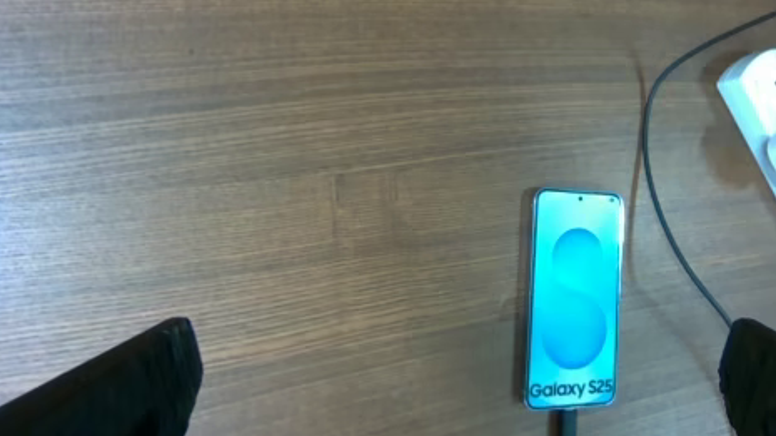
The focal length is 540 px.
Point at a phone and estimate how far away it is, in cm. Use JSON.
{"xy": [578, 218], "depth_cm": 37.1}
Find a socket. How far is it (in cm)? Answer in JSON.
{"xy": [760, 89], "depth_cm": 42.3}
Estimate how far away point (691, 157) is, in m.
0.425
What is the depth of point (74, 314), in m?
0.273
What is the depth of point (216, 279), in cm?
29.8
